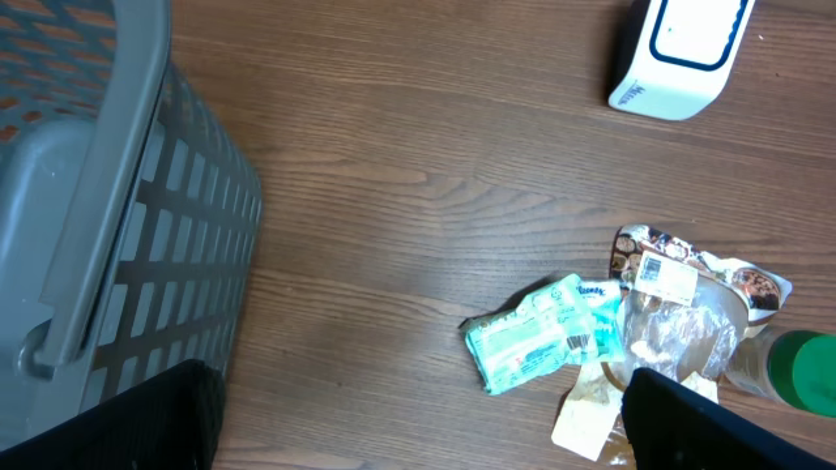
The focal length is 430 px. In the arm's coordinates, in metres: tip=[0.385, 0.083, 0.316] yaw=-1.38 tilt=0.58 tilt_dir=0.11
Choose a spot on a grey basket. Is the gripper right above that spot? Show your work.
Grey basket: at (132, 187)
Going straight down, the gripper lands at: (402, 309)
Gap right in the picture ≈ -0.103 m
Gap up in the picture ≈ 0.058 m
Picture right, in the arm's axes = (cos(yaw), sin(yaw)) = (cos(-1.38), sin(-1.38)) = (0.190, -0.982)
Picture up, in the arm's axes = (-sin(yaw), cos(yaw)) = (0.982, 0.190)
Move = gap right × picture right + gap up × picture up = -0.103 × (0.190, -0.982) + 0.058 × (0.982, 0.190) = (0.037, 0.112) m
New position = tip + move = (0.385, 0.083) + (0.037, 0.112) = (0.422, 0.195) m
Length of the move = √(0.037² + 0.112²) = 0.118 m
Lined up (within 0.02 m)? 0.118 ≥ 0.02, so no
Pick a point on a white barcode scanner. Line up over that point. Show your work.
White barcode scanner: at (683, 33)
Going straight down, the gripper lands at: (402, 309)
Gap right in the picture ≈ 0.247 m
Gap up in the picture ≈ 0.248 m
Picture right, in the arm's axes = (cos(yaw), sin(yaw)) = (cos(-1.38), sin(-1.38)) = (0.190, -0.982)
Picture up, in the arm's axes = (-sin(yaw), cos(yaw)) = (0.982, 0.190)
Move = gap right × picture right + gap up × picture up = 0.247 × (0.190, -0.982) + 0.248 × (0.982, 0.190) = (0.290, -0.195) m
New position = tip + move = (0.385, 0.083) + (0.290, -0.195) = (0.675, -0.112) m
Length of the move = √(0.290² + (-0.195)²) = 0.349 m
Lined up already (within 0.02 m)? 0.349 ≥ 0.02, so no
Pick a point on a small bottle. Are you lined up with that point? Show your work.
Small bottle: at (781, 370)
Going straight down, the gripper lands at: (402, 309)
Gap right in the picture ≈ 0.315 m
Gap up in the picture ≈ -0.046 m
Picture right, in the arm's axes = (cos(yaw), sin(yaw)) = (cos(-1.38), sin(-1.38)) = (0.190, -0.982)
Picture up, in the arm's axes = (-sin(yaw), cos(yaw)) = (0.982, 0.190)
Move = gap right × picture right + gap up × picture up = 0.315 × (0.190, -0.982) + (-0.046) × (0.982, 0.190) = (0.015, -0.318) m
New position = tip + move = (0.385, 0.083) + (0.015, -0.318) = (0.400, -0.235) m
Length of the move = √(0.015² + (-0.318)²) = 0.318 m
Lined up (within 0.02 m)? 0.318 ≥ 0.02, so no
